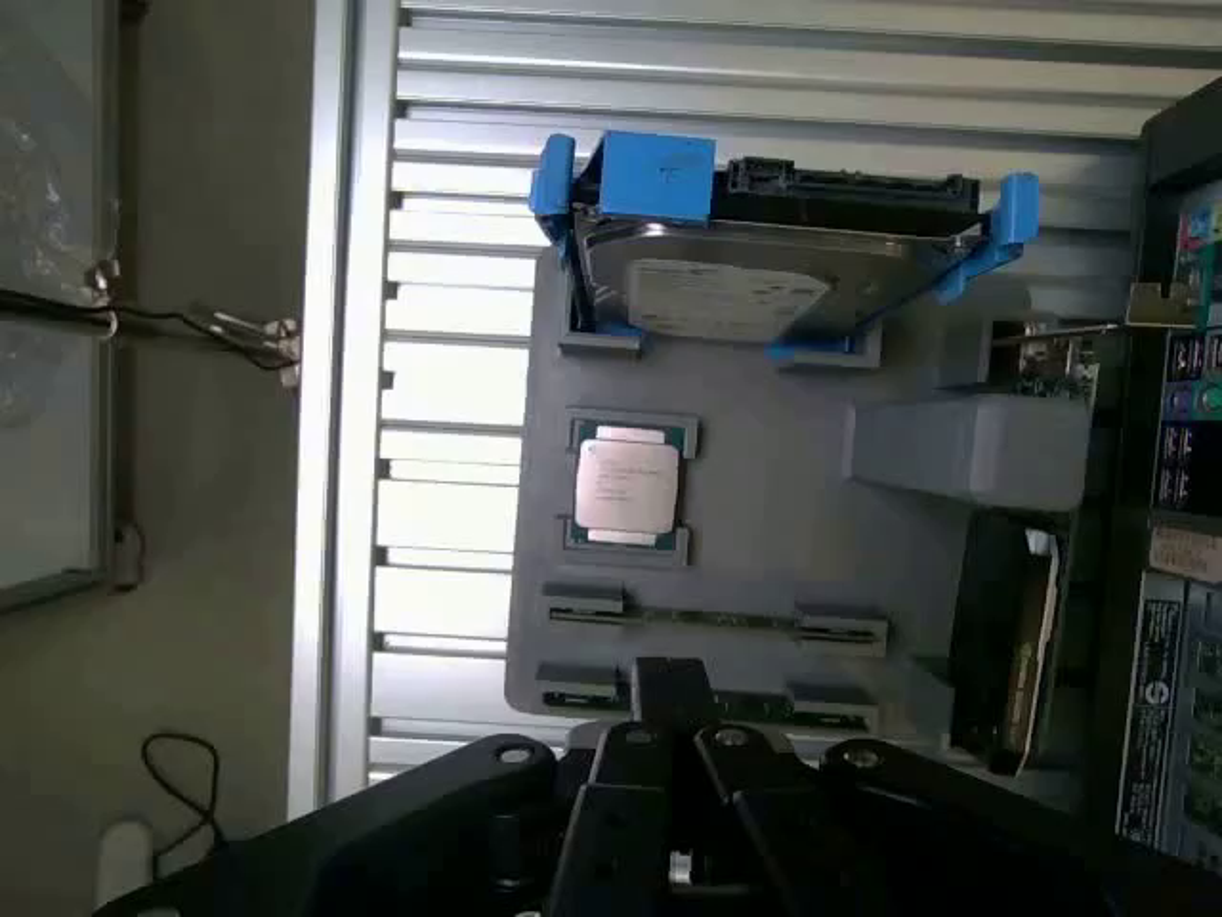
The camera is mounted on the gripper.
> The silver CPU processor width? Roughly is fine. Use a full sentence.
The true width of the silver CPU processor is 4 centimeters.
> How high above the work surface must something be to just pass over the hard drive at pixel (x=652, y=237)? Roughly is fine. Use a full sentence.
The top of the hard drive at pixel (x=652, y=237) is 16 centimeters above the work surface.
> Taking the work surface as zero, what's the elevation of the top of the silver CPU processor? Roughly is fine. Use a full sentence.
Measured up from the work surface, the highest point of the silver CPU processor is at 2 centimeters.
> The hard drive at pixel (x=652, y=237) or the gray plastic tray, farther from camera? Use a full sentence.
From the camera's viewpoint, the farther of the hard drive at pixel (x=652, y=237) and the gray plastic tray is the gray plastic tray.
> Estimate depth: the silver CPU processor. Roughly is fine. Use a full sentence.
The distance from the camera to the silver CPU processor is 32 centimeters.
